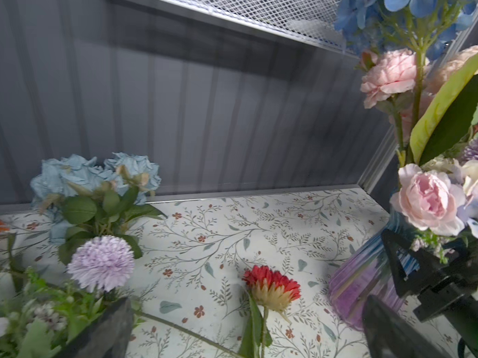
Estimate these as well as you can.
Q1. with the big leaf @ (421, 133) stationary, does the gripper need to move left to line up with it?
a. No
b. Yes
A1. a

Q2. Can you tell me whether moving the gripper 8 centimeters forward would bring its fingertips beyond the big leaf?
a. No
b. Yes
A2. a

